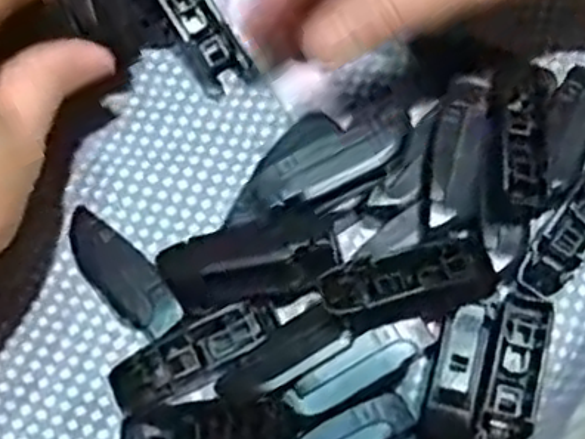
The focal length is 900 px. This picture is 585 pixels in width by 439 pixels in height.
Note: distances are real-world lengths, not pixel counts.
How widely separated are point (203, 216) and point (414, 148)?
0.259 feet

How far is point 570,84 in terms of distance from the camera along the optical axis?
0.306 m

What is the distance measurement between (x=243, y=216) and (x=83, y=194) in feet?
0.213

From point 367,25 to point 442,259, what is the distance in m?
0.075

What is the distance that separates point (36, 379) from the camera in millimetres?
309

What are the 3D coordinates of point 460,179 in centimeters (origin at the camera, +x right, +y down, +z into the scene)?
(5.4, -1.3, 28.6)

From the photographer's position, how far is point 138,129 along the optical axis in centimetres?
33.7

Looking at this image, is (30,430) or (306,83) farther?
(306,83)

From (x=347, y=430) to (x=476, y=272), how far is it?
0.205 feet

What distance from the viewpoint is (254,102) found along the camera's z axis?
334 millimetres

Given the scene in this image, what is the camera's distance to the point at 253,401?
0.282m

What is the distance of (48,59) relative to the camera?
284mm

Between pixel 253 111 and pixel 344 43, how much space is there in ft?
0.223

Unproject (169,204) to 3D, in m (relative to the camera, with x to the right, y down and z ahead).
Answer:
(-0.043, -0.005, 0.325)

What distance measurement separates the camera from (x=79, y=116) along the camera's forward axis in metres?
0.337

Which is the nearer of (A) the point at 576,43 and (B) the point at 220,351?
(B) the point at 220,351

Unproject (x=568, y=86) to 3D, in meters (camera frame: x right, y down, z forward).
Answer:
(0.096, -0.046, 0.306)

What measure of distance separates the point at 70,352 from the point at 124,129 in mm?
83

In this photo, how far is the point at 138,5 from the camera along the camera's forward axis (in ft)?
1.122

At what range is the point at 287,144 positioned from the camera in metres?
0.316
